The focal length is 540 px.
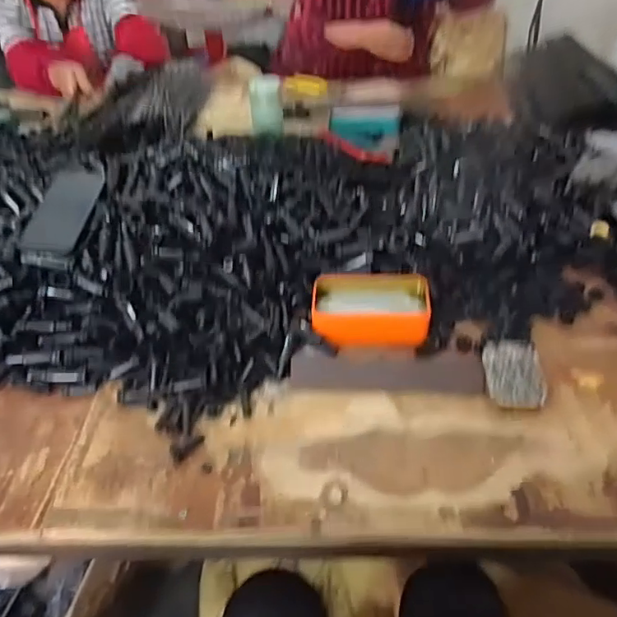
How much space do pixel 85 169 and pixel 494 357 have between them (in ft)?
2.083

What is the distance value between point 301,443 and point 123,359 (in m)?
0.235

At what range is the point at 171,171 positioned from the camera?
2.603 ft

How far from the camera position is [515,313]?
2.187 ft

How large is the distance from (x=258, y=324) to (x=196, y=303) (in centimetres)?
8.0

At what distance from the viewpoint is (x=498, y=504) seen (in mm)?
509

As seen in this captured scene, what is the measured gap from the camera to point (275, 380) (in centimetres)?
62.8

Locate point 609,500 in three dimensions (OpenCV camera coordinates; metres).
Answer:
(0.281, 0.180, 0.509)

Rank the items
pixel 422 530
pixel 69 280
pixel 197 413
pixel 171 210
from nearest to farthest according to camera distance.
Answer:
pixel 422 530
pixel 197 413
pixel 69 280
pixel 171 210

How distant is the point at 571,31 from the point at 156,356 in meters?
1.268

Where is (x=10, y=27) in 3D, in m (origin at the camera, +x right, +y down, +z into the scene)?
(-0.757, -0.713, 1.381)

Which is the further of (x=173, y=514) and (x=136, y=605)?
(x=136, y=605)

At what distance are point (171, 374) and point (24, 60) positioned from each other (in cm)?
116.9

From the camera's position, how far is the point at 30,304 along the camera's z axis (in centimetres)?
68.9

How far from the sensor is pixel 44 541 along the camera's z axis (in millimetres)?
506

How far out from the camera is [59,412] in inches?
24.17

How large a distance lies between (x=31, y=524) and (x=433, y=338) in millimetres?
468

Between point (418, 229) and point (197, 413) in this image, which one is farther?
point (418, 229)

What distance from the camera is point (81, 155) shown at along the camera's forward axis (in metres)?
0.859

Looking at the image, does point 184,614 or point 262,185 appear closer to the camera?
point 262,185

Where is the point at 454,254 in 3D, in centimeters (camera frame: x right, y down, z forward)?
(19.5, -7.2, 72.6)

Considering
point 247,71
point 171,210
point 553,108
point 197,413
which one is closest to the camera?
point 197,413

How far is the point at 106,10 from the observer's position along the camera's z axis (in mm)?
1445
